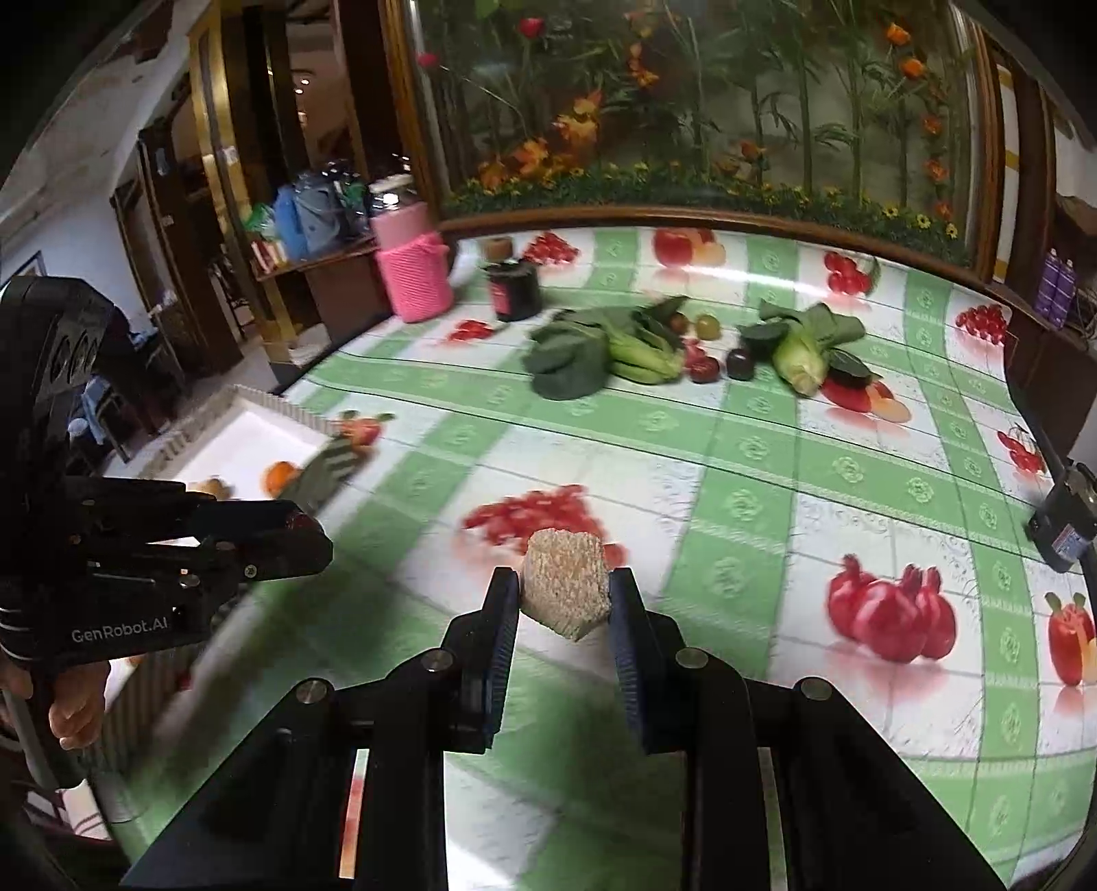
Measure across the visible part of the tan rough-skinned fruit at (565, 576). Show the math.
Actual size ≈ 3.2 cm
Opposite edges: (563, 637), (567, 529)
Size in the image = √((567 − 563)² + (637 − 529)²) = 108 px
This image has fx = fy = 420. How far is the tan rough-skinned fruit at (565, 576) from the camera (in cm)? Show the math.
Distance from the camera = focal length × actual size ÷ size in the image = 420 × 3.2 ÷ 108 = 12.4 cm
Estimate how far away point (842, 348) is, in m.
0.33
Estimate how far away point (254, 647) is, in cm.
18.0
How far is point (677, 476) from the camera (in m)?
0.24
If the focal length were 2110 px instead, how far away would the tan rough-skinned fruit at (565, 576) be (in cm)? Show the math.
Distance from the camera = focal length × actual size ÷ size in the image = 2110 × 3.2 ÷ 108 = 62.5 cm
